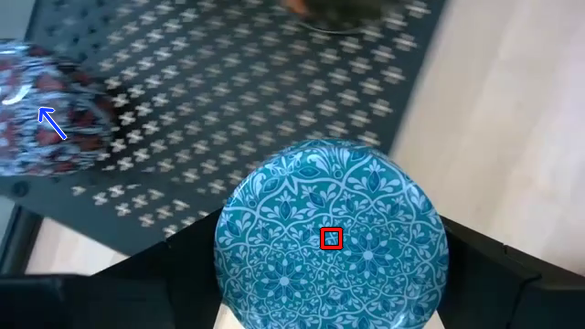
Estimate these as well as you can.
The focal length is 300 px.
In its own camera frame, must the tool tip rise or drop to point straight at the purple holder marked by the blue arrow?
Go up.
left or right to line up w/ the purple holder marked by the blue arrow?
Left, judging by the image.
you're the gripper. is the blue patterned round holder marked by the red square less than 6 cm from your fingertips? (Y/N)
Y
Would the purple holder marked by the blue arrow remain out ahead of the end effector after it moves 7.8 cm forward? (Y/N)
N
